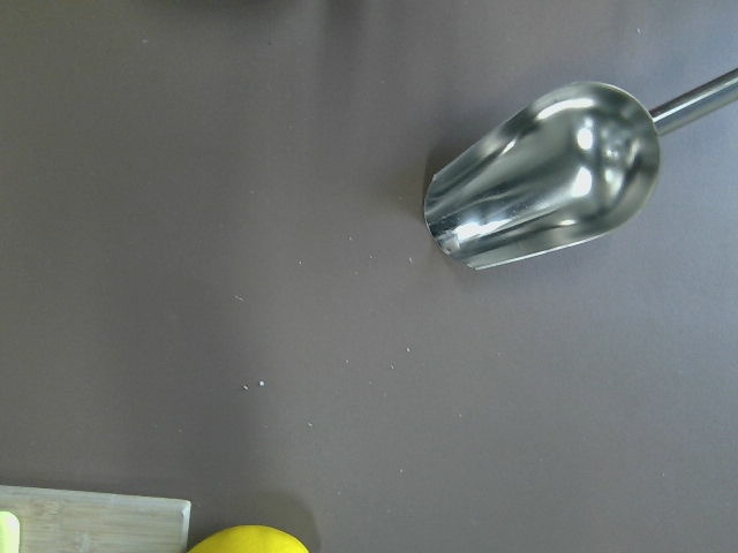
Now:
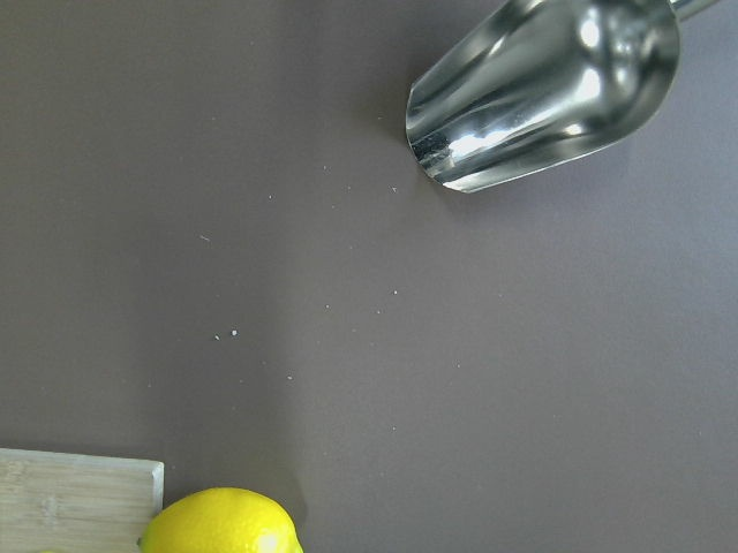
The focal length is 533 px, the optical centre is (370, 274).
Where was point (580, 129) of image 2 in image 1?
[573, 220]
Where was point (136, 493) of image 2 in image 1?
[166, 531]
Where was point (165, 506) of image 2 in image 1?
[194, 542]
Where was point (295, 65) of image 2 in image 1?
[328, 147]
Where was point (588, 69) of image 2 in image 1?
[582, 169]
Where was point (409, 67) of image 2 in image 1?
[428, 154]
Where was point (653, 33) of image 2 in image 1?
[637, 142]
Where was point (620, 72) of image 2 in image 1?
[609, 173]
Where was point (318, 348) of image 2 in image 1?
[337, 399]
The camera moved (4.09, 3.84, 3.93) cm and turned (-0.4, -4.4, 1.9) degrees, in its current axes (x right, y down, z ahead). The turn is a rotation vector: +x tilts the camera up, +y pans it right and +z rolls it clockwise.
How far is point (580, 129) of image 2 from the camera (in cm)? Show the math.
Match in image 1: (573, 220)
Lens distortion: small
Corrected for the turn = (573, 220) rotated by (0.4, 4.4, -1.9) degrees = (619, 207)
Disparity in y = 207 - 129 = 78 px
Pixels from centre = 207 - 274 = -67 px
Depth = (focal length * move down - pixels from centre * move ahead) / disparity = (533 * 3.84 - (-67) * 3.93) / 78 = (2046.72 - (-263.31)) / 78 = 2310.03 / 78 = 29.6 cm
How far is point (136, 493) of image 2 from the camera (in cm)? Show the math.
Match in image 1: (166, 531)
Lens distortion: small
Corrected for the turn = (166, 531) rotated by (0.4, 4.4, -1.9) degrees = (220, 526)
Disparity in x = 220 - 136 = 84 px
Pixels from centre = 220 - 370 = -150 px
Depth = (focal length * move right - pixels from centre * move ahead) / disparity = (533 * 4.09 - (-150) * 3.93) / 84 = (2179.97 - (-589.5)) / 84 = 2769.47 / 84 = 33.0 cm
